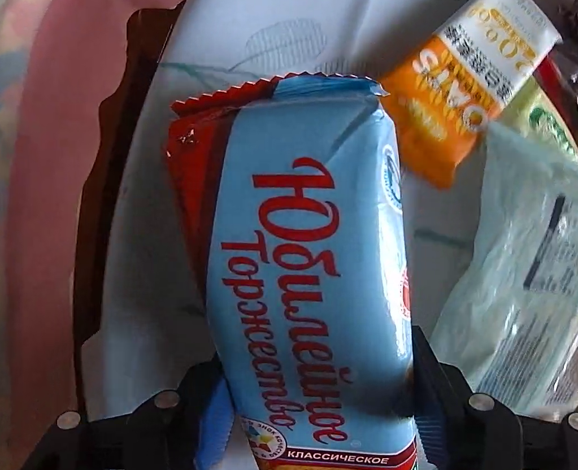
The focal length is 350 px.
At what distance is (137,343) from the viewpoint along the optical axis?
136 millimetres

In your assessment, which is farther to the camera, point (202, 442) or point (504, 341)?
point (504, 341)

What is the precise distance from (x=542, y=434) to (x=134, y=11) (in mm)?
189

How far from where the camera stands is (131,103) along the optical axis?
0.383ft

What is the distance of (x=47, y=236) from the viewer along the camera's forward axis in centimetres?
12.1

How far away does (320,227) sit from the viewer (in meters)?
0.07

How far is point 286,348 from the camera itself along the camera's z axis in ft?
0.26

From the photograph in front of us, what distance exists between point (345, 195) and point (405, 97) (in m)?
0.06

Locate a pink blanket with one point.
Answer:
[11,147]

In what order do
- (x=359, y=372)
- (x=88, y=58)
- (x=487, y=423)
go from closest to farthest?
(x=487, y=423) < (x=359, y=372) < (x=88, y=58)

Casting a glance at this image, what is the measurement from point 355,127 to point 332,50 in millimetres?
75

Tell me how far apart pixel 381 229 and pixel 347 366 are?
0.113 ft

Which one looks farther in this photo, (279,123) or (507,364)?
(507,364)

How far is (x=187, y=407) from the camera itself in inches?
2.86

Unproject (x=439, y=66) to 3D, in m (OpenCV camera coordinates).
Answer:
(0.052, -0.061, 0.106)

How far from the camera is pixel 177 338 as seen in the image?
13.8 cm

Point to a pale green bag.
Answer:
[548,271]

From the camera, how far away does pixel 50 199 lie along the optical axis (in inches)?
4.66

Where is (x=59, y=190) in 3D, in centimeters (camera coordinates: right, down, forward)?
(-9.3, -1.9, 11.8)
